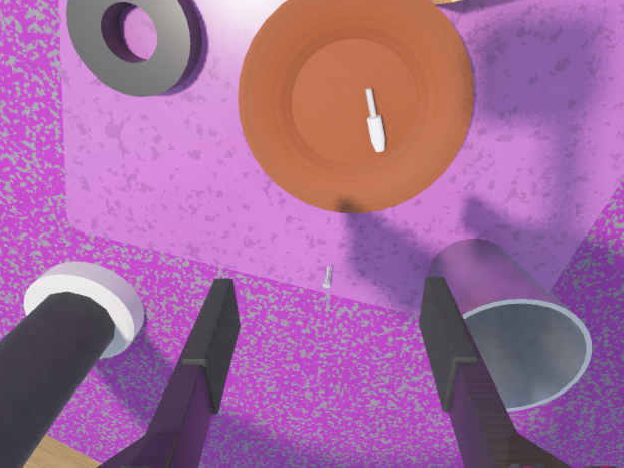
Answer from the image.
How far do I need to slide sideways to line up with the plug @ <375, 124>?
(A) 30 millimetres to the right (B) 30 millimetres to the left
(A)
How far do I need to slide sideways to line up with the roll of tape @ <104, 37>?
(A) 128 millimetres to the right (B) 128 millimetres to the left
(B)
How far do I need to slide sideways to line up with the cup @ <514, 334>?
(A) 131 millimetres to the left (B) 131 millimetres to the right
(B)
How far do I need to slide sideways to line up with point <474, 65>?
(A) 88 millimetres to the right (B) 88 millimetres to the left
(A)
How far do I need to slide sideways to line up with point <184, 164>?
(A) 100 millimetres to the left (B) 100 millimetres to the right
(A)
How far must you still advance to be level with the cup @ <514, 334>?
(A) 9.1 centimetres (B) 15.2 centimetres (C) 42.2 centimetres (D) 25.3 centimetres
(A)
